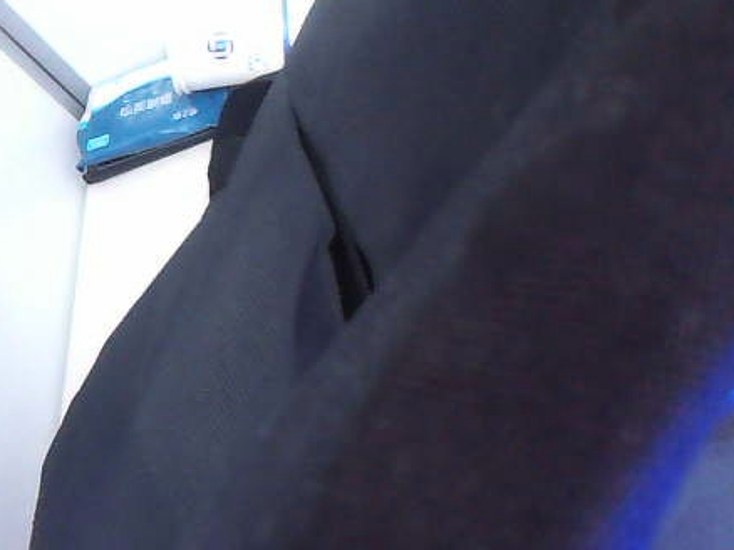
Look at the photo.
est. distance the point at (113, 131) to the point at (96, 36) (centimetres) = 8
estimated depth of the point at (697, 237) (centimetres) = 9
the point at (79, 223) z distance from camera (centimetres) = 57
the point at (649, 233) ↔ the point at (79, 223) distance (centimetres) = 54
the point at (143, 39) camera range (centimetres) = 58
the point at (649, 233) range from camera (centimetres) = 9
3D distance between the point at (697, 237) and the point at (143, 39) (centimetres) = 57
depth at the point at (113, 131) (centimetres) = 57
